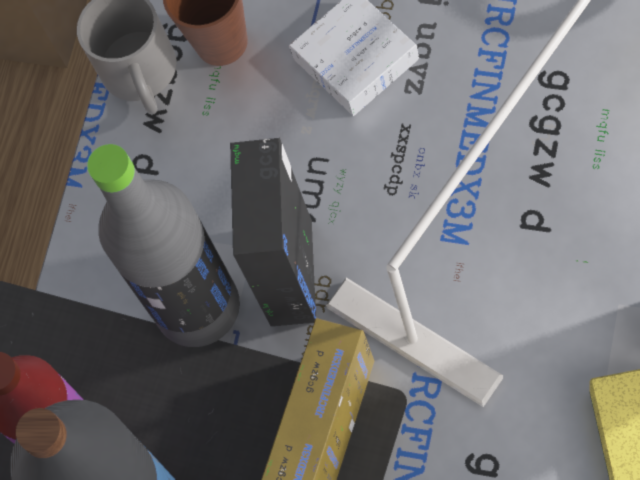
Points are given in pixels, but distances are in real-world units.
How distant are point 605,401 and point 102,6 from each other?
0.568 metres

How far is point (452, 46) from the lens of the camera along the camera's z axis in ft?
5.040

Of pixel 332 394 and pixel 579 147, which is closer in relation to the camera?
pixel 332 394

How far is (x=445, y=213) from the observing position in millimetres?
1477

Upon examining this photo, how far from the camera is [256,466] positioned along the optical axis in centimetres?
141.7

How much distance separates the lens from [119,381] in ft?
4.797

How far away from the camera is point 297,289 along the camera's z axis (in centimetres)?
137.9

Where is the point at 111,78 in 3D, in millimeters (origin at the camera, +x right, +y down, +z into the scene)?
(-187, -145, 1525)

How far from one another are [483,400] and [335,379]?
0.134 metres

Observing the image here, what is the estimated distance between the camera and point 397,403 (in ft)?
4.657

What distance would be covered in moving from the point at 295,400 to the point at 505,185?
0.930 ft

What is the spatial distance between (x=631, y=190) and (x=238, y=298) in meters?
0.350

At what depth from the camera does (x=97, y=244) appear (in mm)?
1514

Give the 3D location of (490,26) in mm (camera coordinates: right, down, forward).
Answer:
(154, -193, 1538)

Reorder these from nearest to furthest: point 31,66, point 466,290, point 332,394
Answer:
1. point 332,394
2. point 466,290
3. point 31,66

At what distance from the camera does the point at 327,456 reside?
1.347 m

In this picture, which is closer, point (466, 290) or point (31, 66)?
point (466, 290)
